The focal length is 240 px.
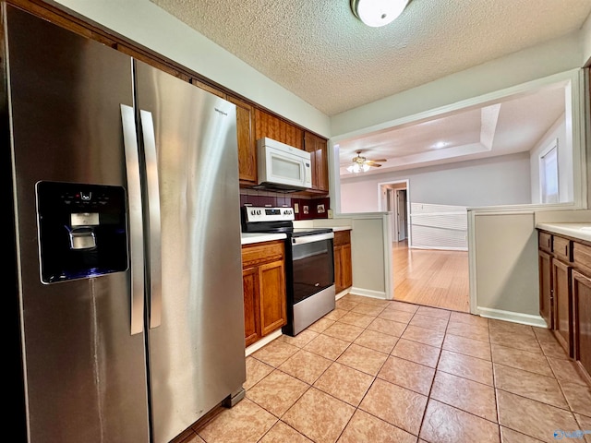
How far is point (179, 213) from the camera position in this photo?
1033 mm

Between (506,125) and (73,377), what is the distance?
5.52 m

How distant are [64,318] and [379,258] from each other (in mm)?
2732

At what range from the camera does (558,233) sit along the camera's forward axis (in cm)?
155

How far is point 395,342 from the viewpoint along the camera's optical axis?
6.07ft

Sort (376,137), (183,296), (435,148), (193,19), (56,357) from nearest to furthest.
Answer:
(56,357), (183,296), (193,19), (376,137), (435,148)

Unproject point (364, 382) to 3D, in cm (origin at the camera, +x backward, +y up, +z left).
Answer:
(-142, -97, -41)

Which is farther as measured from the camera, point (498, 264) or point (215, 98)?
point (498, 264)

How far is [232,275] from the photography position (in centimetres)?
127

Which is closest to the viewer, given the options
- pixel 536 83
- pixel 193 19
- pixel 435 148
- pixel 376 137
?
pixel 193 19

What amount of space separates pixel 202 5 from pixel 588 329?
2843mm

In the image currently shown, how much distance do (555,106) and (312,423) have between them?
4643mm

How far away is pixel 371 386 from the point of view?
139 centimetres

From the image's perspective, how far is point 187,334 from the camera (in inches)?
41.8

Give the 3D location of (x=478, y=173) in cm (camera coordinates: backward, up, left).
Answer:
(-581, 117, -451)

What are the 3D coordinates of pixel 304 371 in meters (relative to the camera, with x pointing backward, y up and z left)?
(-1.55, -0.99, -0.06)

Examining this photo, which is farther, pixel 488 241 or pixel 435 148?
pixel 435 148

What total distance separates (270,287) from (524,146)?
6.24 metres

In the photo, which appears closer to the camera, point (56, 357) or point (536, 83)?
point (56, 357)

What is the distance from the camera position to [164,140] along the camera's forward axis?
991mm

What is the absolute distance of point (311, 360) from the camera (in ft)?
5.49

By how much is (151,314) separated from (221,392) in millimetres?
603

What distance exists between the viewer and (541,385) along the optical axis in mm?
1333
